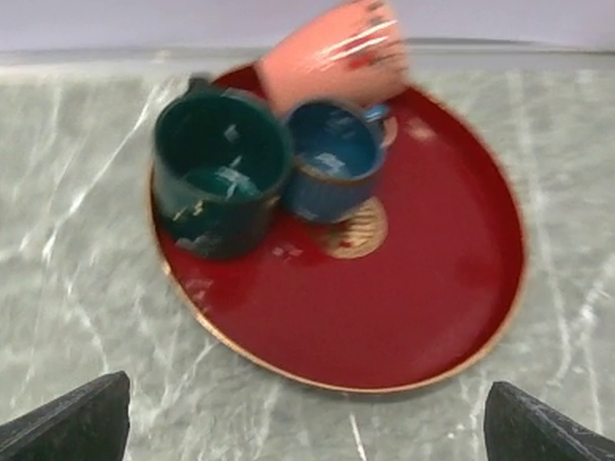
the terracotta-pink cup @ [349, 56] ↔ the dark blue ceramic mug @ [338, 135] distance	5.8cm.
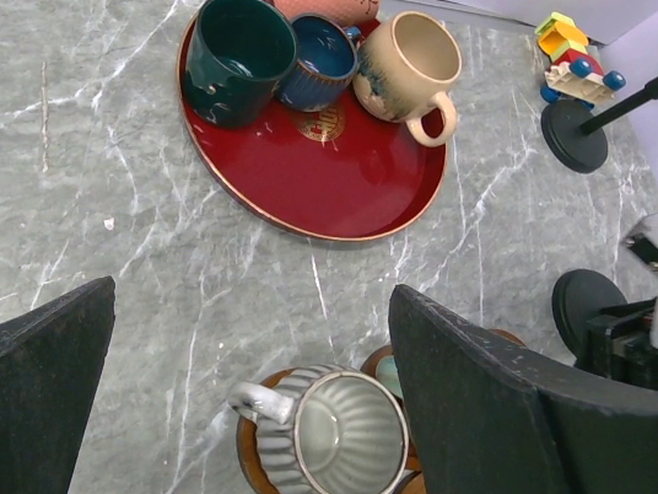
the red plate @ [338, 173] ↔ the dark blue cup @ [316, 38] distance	13.7cm.
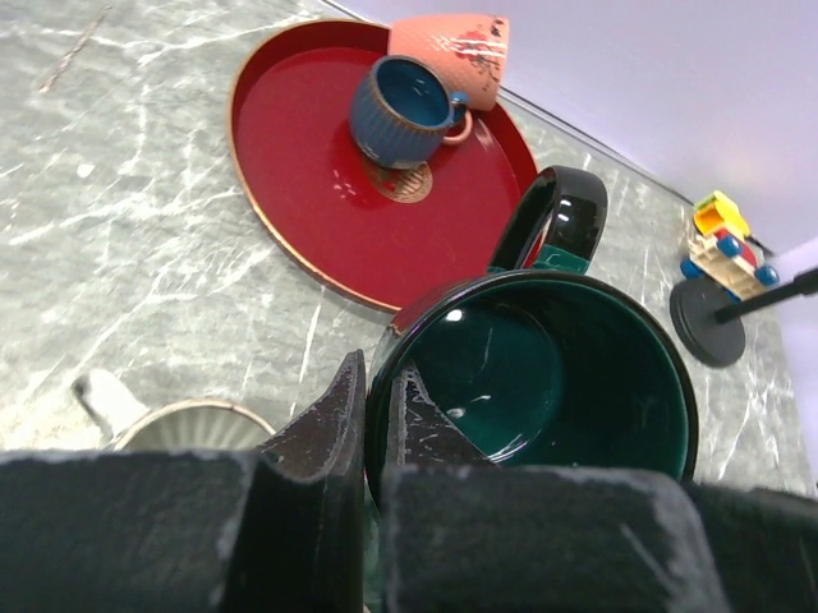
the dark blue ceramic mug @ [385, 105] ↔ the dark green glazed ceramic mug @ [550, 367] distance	28.7cm.
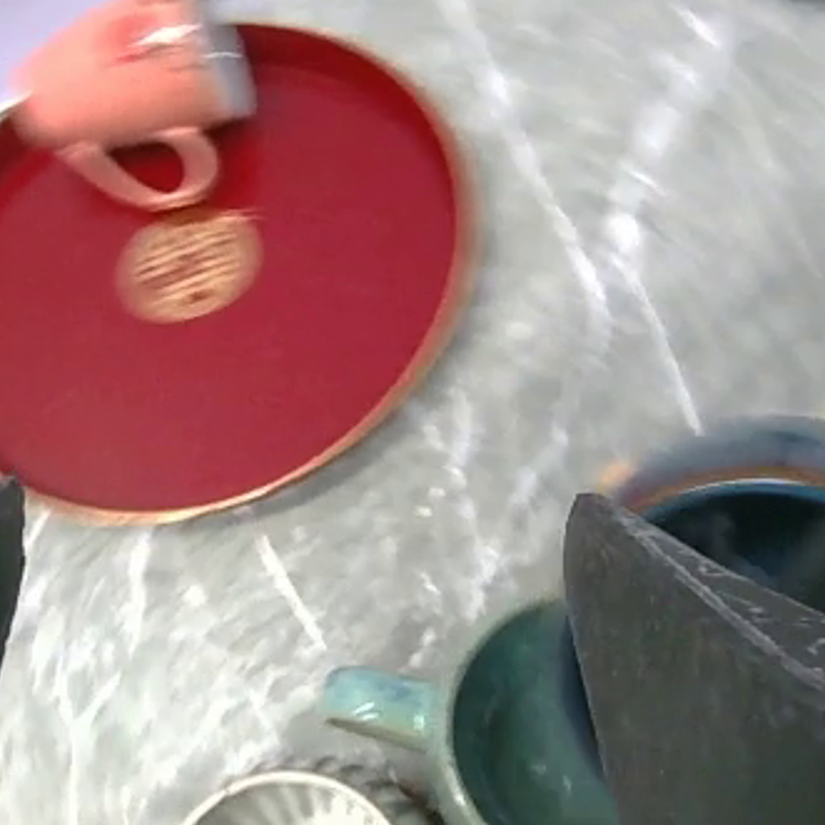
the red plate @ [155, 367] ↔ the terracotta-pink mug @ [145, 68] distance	15.3cm.
